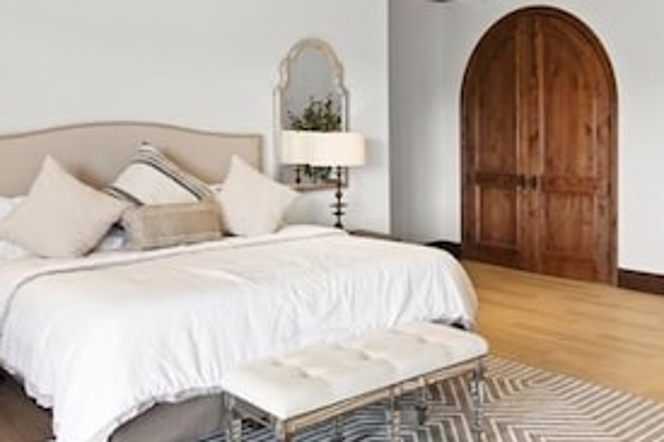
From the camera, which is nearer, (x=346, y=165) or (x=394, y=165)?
(x=346, y=165)

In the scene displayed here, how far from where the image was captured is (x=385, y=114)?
245 inches

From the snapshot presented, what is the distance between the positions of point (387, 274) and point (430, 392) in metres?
0.71

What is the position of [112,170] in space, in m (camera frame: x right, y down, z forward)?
(-1.30, -0.33, 4.96)

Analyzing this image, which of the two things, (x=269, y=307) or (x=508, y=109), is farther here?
(x=508, y=109)

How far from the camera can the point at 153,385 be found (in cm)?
314

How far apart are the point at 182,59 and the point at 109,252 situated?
145 cm

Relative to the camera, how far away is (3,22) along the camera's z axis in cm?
454

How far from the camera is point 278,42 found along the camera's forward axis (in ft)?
18.3

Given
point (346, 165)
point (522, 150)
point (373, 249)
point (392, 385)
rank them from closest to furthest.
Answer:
1. point (392, 385)
2. point (373, 249)
3. point (346, 165)
4. point (522, 150)

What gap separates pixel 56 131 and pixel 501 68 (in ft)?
13.3

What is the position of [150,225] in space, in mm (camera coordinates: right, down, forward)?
(-956, 9, 4448)

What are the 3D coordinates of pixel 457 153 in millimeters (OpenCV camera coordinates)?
(1295, -694, 7701)

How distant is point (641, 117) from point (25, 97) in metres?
4.43

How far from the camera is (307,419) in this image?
290 centimetres

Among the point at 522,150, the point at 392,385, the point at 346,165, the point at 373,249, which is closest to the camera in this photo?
the point at 392,385

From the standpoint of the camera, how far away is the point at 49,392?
339cm

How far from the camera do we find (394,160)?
25.9 ft

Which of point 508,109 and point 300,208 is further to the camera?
point 508,109

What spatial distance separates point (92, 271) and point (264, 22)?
2.36 m

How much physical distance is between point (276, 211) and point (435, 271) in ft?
4.51

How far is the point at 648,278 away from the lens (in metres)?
6.03

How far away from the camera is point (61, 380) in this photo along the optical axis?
10.6 feet
